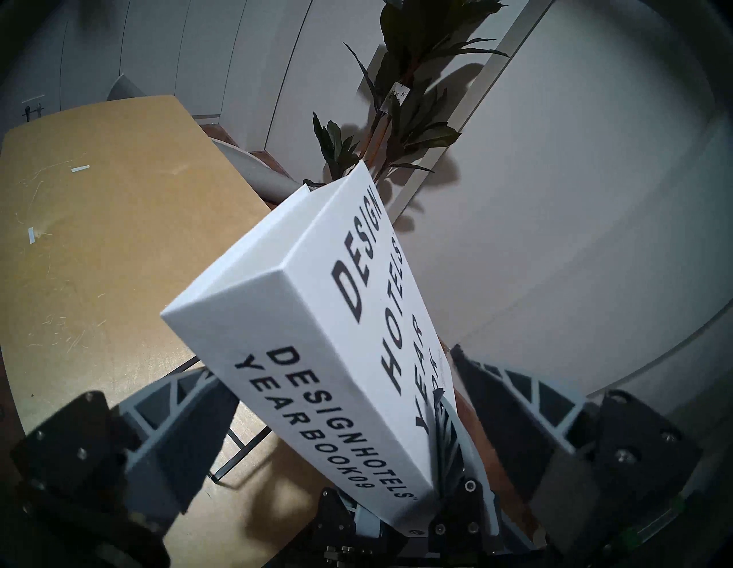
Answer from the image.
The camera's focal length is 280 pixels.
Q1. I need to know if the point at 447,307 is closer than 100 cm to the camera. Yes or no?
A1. no

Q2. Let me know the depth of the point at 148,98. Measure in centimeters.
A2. 76.0 cm

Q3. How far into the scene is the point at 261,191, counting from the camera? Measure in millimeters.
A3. 1713 mm

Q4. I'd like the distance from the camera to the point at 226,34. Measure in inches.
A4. 63.2 in

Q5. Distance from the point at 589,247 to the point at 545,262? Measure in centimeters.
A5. 19.7 cm

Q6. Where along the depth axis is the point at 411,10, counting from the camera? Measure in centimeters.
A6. 73.1 cm

